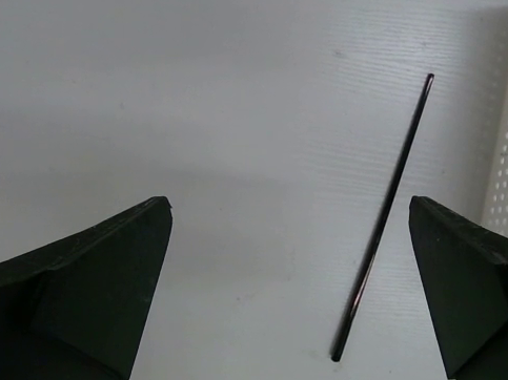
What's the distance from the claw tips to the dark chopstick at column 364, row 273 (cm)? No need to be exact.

18 cm.

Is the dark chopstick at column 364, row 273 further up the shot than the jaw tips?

No.

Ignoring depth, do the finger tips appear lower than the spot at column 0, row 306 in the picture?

No.

